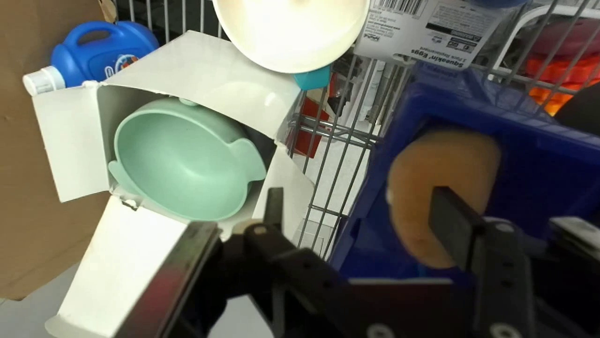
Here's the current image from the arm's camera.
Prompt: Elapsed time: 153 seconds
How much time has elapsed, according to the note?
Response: 153 seconds

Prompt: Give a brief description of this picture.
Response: A dark gripper hovers over a wire rack and an open white box with a pale green bowl in it, with a blue bottle and a deep blue object nearby.

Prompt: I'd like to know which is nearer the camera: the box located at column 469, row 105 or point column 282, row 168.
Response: Closer: the box located at column 469, row 105

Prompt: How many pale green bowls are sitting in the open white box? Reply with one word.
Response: One

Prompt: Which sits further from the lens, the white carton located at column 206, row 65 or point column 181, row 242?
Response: The white carton located at column 206, row 65 is further.

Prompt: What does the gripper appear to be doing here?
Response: It seems to be picking up or placing items around a wire rack and an open box.

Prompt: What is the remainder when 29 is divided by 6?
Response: The remainder is 5.

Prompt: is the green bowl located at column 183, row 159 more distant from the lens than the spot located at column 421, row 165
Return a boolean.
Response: True

